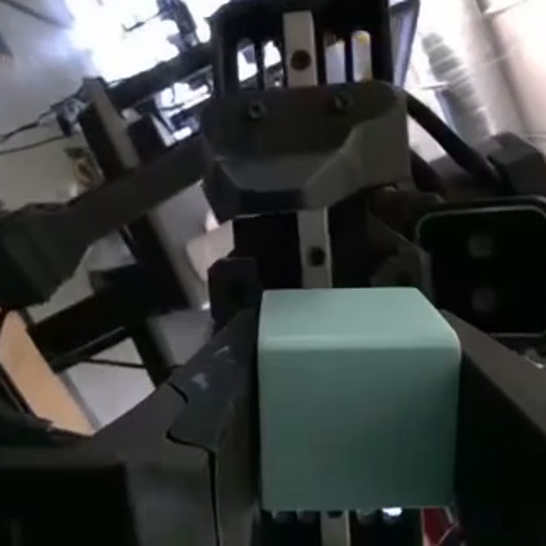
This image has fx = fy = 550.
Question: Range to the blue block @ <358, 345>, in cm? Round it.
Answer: 8 centimeters

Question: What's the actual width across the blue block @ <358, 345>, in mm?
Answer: 30 millimeters

